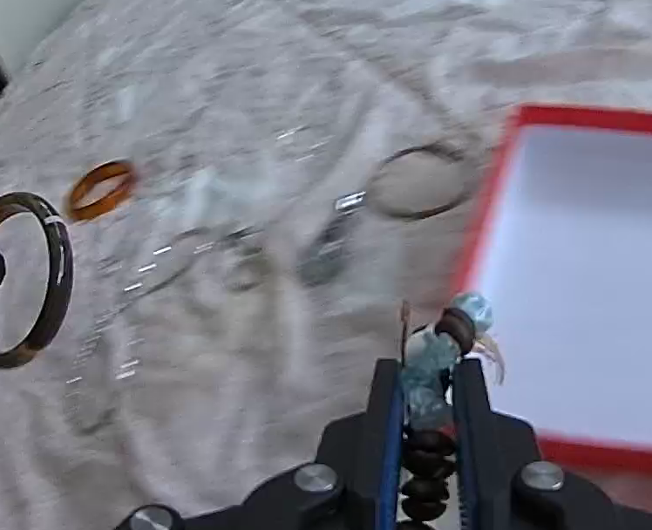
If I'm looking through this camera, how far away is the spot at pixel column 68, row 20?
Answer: 40.9 in
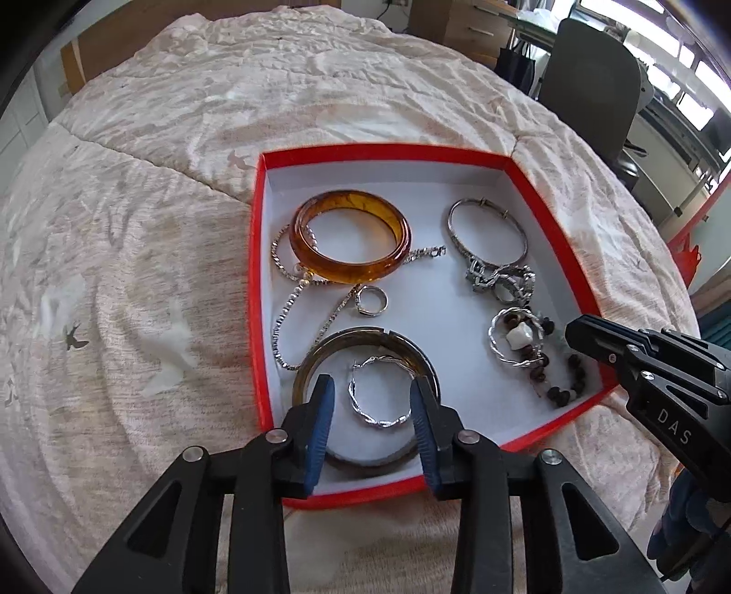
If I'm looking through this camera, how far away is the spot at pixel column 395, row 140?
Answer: 9.3 in
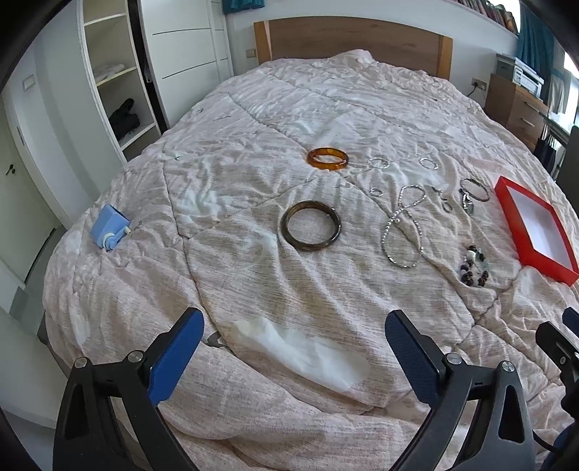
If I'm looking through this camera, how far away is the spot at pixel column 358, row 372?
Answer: 6.8 in
